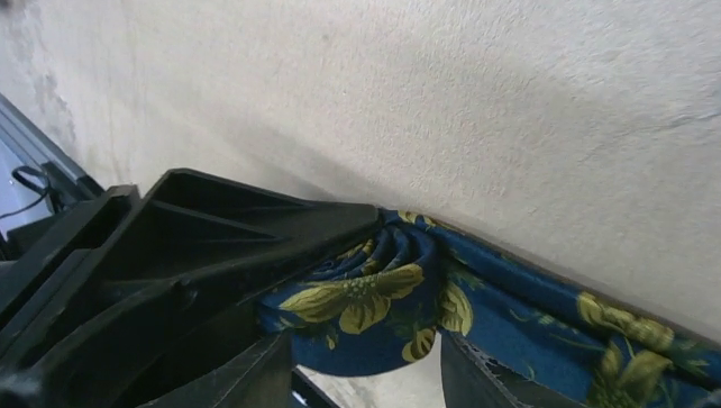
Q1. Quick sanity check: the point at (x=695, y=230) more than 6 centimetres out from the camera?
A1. Yep

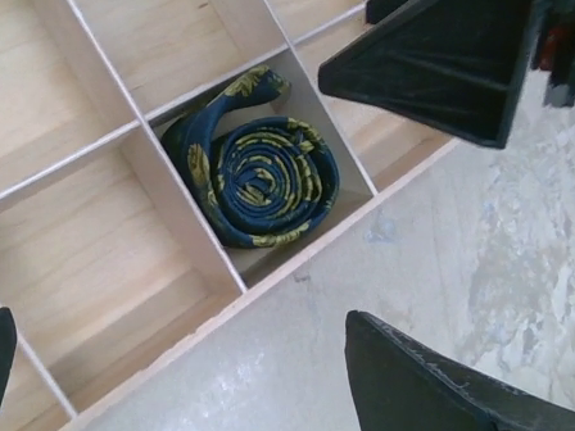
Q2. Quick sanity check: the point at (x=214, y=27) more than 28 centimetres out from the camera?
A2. Yep

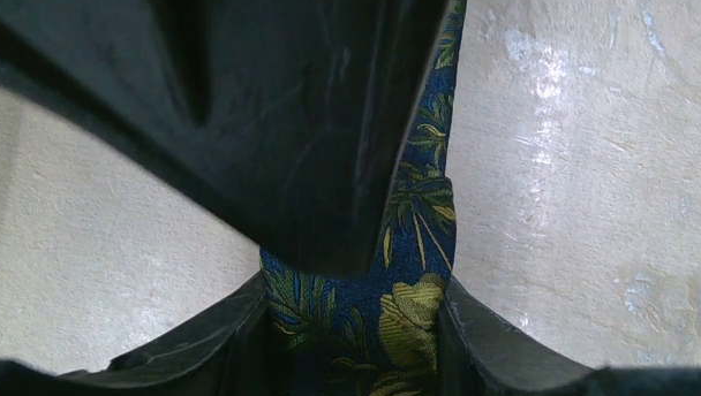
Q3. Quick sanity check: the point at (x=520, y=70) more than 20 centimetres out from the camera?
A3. Nope

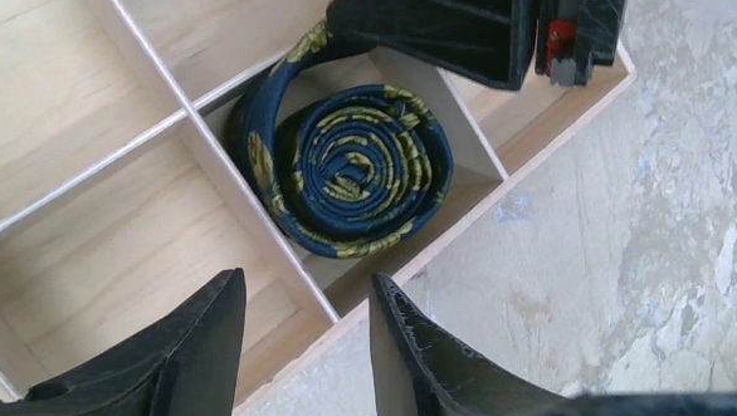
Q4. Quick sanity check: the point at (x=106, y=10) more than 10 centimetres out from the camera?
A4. Yep

